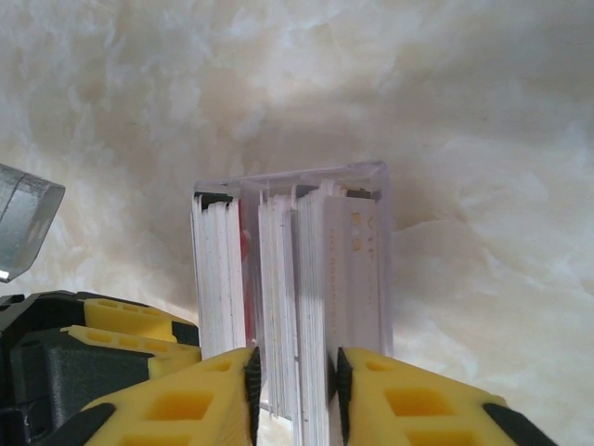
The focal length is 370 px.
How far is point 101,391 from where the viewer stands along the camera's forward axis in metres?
0.14

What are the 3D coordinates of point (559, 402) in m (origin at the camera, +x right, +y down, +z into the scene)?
(0.111, 0.074, 0.153)

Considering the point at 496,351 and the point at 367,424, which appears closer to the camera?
the point at 367,424

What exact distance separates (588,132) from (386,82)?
0.281 feet

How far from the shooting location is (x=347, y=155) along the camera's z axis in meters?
0.19

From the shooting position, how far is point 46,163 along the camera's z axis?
0.32 metres

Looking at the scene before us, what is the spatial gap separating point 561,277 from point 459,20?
11.8 cm

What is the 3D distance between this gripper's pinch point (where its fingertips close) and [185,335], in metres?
0.13

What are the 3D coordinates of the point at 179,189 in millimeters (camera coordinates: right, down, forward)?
(-79, -25, 245)

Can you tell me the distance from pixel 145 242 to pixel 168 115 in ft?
0.30

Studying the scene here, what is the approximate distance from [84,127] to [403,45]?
24.7 cm

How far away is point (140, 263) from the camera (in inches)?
10.57

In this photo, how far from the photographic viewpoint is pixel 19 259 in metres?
0.14

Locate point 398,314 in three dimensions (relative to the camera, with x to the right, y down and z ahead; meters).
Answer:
(0.051, 0.044, 0.182)

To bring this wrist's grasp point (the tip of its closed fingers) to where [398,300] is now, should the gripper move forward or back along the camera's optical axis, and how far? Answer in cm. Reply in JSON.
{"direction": "forward", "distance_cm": 8.9}

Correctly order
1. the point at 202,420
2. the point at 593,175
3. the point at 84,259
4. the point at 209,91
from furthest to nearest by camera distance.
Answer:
the point at 84,259 → the point at 209,91 → the point at 593,175 → the point at 202,420

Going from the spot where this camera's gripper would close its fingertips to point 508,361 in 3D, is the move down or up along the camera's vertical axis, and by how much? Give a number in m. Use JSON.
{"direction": "down", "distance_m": 0.025}

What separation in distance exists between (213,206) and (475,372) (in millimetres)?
140

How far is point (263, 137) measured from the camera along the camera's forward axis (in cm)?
21.1

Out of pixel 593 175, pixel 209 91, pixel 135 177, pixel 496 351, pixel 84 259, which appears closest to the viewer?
pixel 593 175

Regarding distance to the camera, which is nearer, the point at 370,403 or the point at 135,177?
the point at 370,403

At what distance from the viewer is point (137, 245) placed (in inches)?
10.57

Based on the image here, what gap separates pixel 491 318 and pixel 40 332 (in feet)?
0.62

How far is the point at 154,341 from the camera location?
164mm

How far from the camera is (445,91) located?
16.5 centimetres

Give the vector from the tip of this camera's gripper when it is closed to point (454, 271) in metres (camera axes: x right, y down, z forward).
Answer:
(0.072, -0.015, 0.075)

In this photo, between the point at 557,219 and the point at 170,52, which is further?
the point at 170,52
